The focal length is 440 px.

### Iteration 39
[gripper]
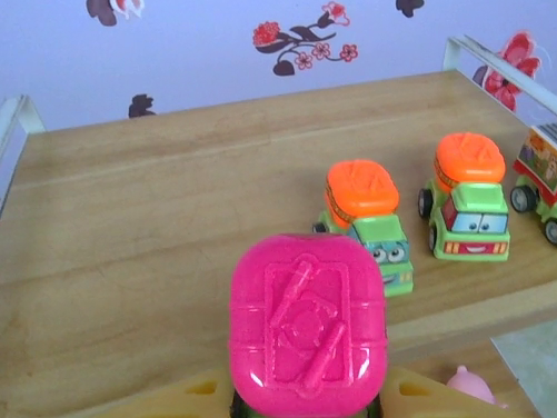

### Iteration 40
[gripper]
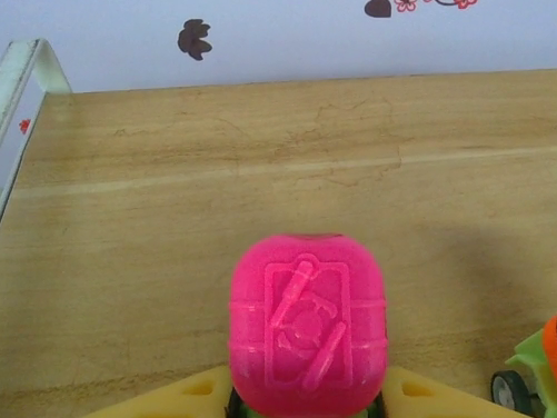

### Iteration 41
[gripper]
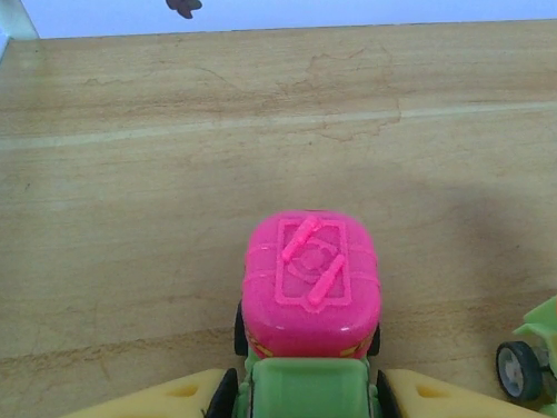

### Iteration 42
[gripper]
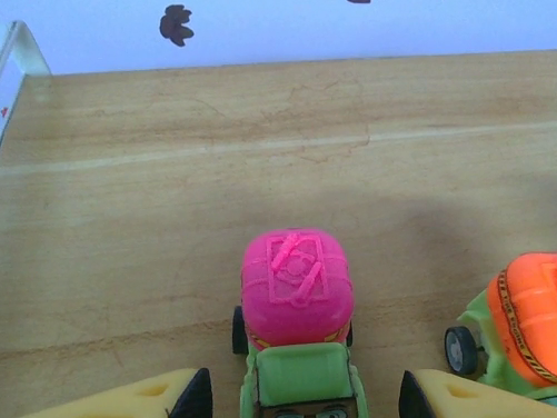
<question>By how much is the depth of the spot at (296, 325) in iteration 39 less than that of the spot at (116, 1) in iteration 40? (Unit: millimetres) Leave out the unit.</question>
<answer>339</answer>
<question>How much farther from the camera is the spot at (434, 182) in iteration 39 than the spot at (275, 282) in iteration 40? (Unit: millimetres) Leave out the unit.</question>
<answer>123</answer>
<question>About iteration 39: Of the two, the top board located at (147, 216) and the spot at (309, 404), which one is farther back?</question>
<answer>top board located at (147, 216)</answer>
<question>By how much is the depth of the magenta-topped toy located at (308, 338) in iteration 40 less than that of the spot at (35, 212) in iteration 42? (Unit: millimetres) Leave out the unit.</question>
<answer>86</answer>
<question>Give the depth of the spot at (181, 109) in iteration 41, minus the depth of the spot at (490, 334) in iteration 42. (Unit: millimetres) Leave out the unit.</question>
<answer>47</answer>
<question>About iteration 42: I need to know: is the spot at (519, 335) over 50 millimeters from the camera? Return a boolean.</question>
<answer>true</answer>
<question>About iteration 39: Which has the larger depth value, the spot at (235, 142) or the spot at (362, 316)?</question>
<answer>spot at (235, 142)</answer>
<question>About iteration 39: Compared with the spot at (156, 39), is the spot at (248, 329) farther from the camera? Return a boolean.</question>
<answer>false</answer>
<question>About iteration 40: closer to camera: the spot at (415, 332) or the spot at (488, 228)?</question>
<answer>spot at (415, 332)</answer>
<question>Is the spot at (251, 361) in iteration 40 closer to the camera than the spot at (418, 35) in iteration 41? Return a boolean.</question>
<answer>true</answer>
